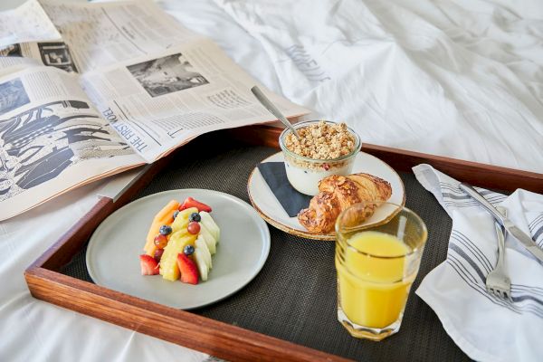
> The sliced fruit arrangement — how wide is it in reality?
76 mm
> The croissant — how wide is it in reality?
60 mm
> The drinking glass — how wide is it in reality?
82 mm
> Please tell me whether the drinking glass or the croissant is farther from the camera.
the croissant
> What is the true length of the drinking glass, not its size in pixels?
137 mm
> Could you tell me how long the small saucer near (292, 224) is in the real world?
186 mm
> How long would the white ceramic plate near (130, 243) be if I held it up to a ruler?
209 mm
